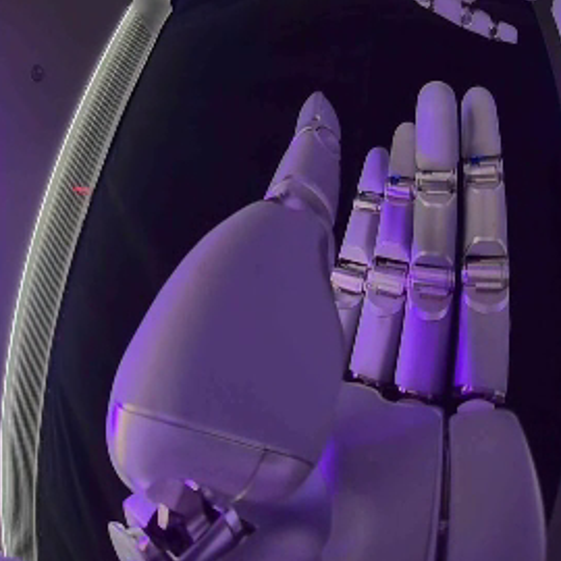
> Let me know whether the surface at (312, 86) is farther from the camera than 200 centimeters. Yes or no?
no
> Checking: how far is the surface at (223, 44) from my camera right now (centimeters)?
roughly 85.9 centimeters
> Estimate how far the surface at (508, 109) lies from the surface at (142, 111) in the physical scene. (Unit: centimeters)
roughly 128.8 centimeters
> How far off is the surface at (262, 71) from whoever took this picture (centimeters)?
roughly 73.7 centimeters
